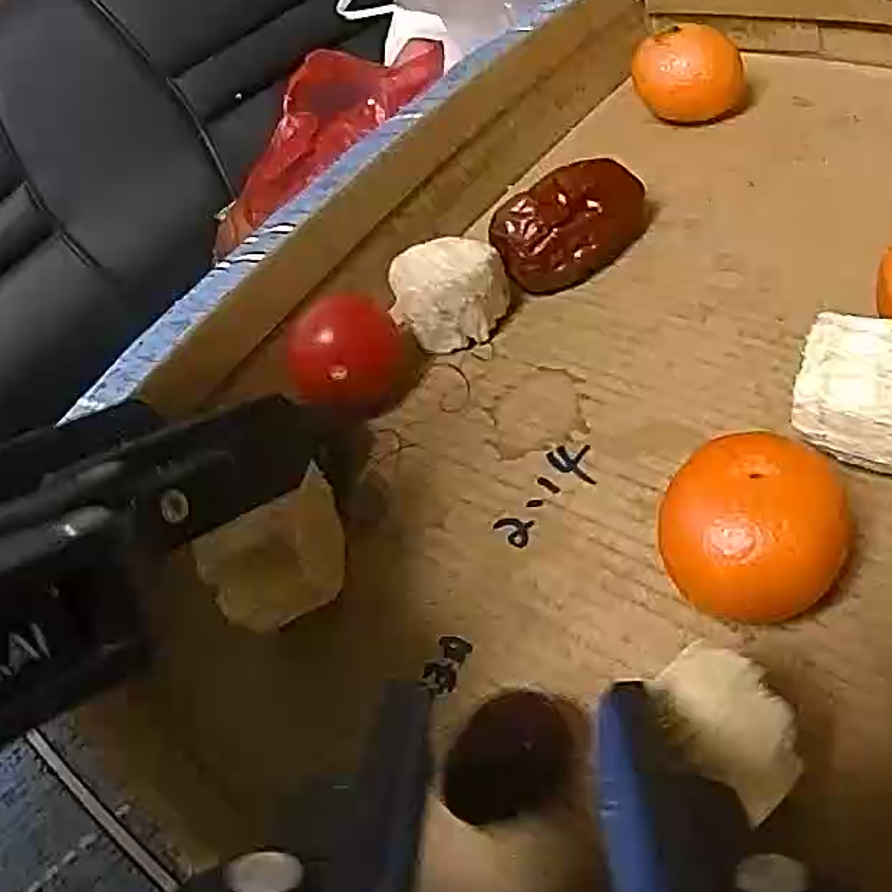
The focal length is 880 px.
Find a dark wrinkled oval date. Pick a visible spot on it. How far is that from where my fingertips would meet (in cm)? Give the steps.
Where the fingertips would meet: pixel (510, 720), depth ≈ 12.9 cm
Dark wrinkled oval date: pixel (514, 754), depth ≈ 15.0 cm
Ahead = object depth − fingertip depth = 15.0 − 12.9 = 2.1 cm
Right of the fingertips ≈ 0.1 cm
Down from the fingertips ≈ 1.2 cm
Distance = √(ahead² + right² + down²) = √(2.1² + 0.1² + 1.2²) = 2.4 cm
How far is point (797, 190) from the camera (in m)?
0.224
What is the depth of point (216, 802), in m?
0.153
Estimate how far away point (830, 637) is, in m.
0.147
